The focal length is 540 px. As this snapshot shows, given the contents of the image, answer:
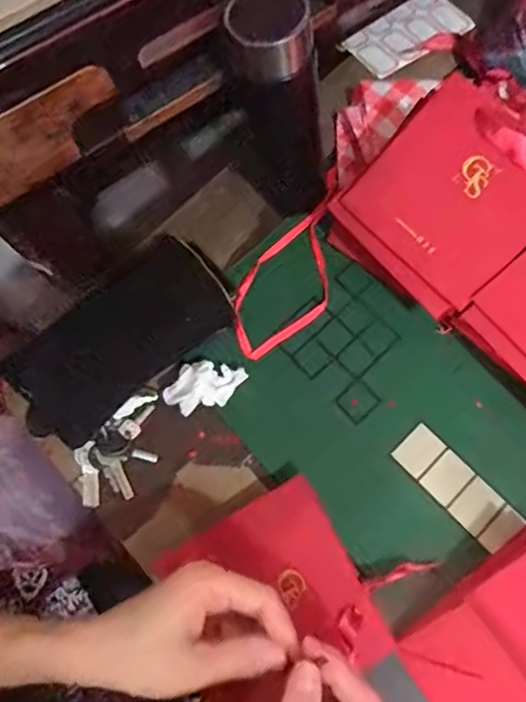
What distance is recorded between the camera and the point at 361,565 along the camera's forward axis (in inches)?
17.35

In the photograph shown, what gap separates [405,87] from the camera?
1.750ft

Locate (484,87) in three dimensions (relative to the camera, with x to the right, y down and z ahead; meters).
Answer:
(0.178, -0.211, 0.412)

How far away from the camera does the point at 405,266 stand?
452mm

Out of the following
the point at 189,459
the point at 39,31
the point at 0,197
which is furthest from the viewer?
the point at 189,459

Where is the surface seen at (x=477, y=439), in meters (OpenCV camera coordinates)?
(0.183, 0.076, 0.453)

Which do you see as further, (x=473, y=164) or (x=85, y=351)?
(x=85, y=351)

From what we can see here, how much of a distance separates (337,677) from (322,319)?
284 millimetres

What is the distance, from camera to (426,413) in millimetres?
465

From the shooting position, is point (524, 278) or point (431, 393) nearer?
point (524, 278)

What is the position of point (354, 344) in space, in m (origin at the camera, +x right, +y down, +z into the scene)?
(0.085, -0.006, 0.490)

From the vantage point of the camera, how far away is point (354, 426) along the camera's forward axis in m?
0.476

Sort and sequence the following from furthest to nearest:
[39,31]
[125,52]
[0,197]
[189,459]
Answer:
[189,459]
[0,197]
[125,52]
[39,31]

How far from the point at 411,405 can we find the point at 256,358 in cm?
14.5

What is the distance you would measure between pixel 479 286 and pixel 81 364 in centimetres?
34.9

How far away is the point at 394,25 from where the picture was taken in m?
0.594

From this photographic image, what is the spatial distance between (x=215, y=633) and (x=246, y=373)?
208 mm

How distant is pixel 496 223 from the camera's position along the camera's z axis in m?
0.420

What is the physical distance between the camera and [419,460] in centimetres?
45.5

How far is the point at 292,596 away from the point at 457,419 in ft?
0.649

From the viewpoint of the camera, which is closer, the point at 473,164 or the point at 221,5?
the point at 221,5

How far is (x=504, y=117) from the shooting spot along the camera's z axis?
40.9 cm

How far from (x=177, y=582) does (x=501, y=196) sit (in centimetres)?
37.1
